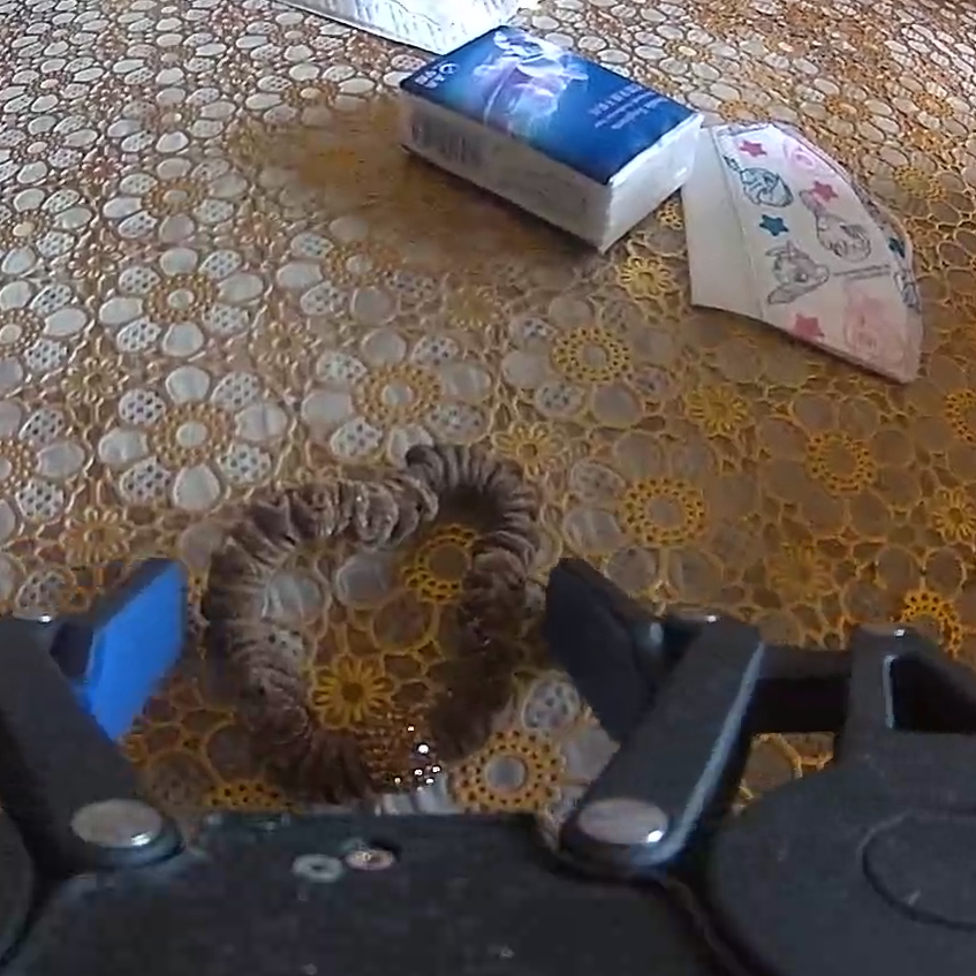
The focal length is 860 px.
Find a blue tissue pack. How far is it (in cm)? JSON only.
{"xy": [508, 112], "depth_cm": 21.4}
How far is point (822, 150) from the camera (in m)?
0.243
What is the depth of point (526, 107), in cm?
21.5
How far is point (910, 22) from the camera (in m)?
0.314
